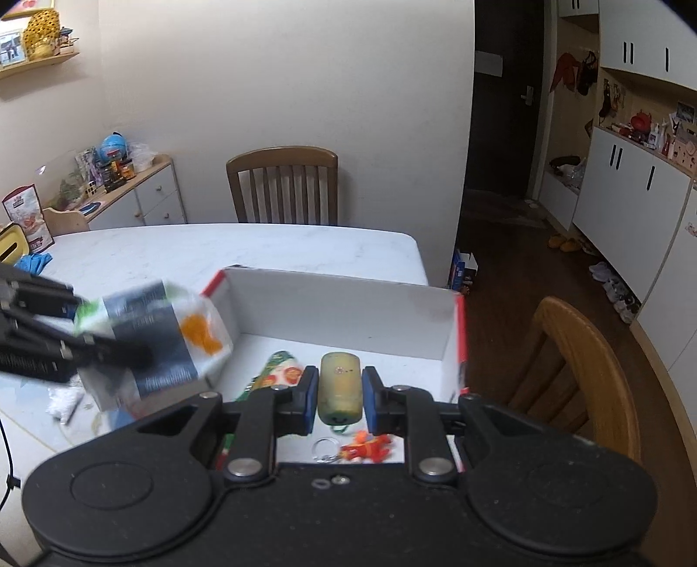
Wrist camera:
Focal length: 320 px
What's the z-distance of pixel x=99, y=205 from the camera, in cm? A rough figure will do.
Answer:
90 cm
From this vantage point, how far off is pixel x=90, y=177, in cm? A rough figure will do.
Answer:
103 cm
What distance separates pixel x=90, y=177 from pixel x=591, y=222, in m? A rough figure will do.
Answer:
2.96 m
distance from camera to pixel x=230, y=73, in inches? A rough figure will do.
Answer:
40 in
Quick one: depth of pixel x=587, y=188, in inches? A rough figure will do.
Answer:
69 in
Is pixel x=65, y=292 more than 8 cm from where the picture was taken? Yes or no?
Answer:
yes
